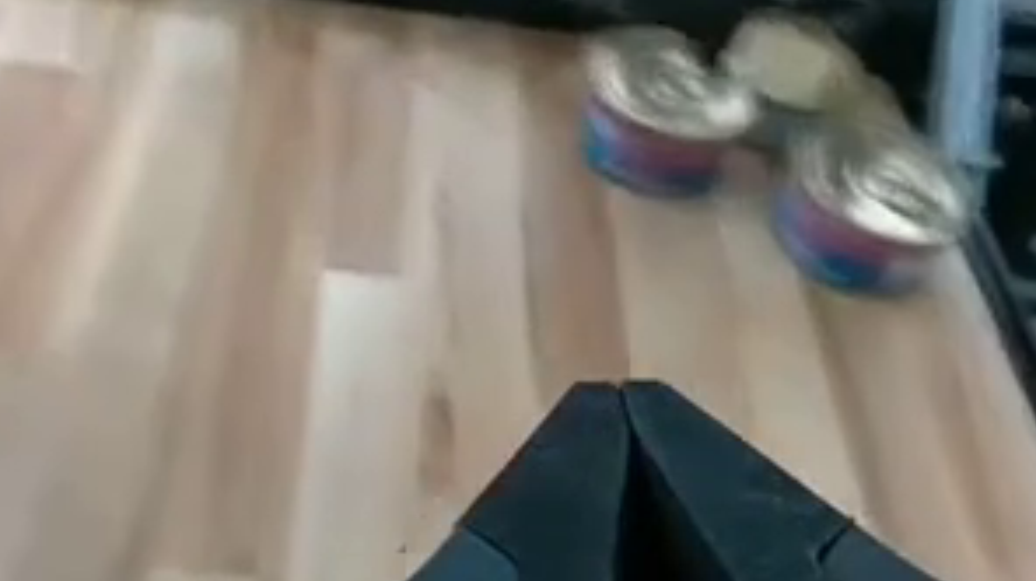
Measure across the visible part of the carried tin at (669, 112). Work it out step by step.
True size ≈ 8.1 cm
Edge pixels: (589, 112), (754, 112)
Size in pixels = 754 - 589 = 165 px
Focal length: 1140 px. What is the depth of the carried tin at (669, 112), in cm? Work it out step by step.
Depth = focal length × true size / size in pixels = 1140 × 8.1 / 165 = 56.0 cm
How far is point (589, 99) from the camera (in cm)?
55.7
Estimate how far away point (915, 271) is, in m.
0.526
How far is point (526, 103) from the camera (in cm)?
59.4
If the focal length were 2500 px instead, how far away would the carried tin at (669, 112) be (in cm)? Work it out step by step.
Depth = focal length × true size / size in pixels = 2500 × 8.1 / 165 = 122.7 cm
